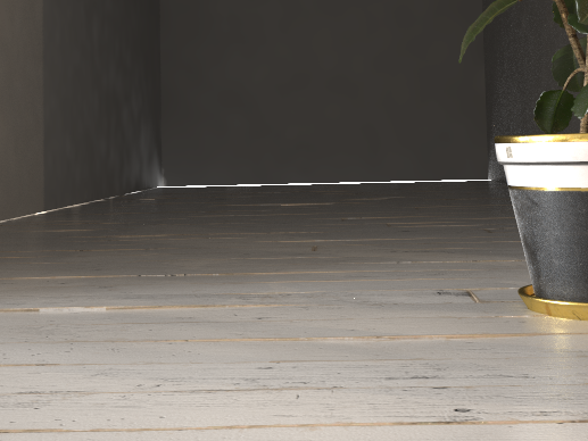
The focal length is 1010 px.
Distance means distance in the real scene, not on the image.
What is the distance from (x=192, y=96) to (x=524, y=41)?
3.00 m

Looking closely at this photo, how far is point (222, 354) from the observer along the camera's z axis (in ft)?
4.74

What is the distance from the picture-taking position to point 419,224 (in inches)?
143

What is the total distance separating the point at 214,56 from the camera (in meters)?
8.13

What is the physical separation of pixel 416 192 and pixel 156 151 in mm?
2603

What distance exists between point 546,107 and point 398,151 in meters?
6.30

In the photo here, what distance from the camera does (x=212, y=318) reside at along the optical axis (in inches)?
68.3

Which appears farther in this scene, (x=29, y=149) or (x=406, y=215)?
(x=29, y=149)

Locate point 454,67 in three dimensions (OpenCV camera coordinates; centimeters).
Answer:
(130, -123, 805)

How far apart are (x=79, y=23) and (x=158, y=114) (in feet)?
8.16

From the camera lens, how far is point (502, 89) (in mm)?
7186

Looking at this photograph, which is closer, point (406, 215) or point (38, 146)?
point (406, 215)

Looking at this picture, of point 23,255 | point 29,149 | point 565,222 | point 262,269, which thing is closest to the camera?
point 565,222

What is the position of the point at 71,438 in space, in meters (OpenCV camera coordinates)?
(-0.22, 0.21, 1.04)

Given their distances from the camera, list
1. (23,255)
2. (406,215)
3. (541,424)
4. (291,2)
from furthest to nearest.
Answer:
(291,2) → (406,215) → (23,255) → (541,424)

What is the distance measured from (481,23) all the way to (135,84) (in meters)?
5.62

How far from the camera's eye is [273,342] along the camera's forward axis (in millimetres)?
1517

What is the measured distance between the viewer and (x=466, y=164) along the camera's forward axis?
810cm

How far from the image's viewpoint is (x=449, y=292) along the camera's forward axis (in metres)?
1.95

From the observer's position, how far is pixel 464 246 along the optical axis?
9.29ft

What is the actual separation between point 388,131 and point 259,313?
21.2 feet

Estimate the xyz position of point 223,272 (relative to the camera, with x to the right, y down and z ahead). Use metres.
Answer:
(-0.16, 0.12, 2.36)

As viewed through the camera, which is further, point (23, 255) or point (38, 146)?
point (38, 146)
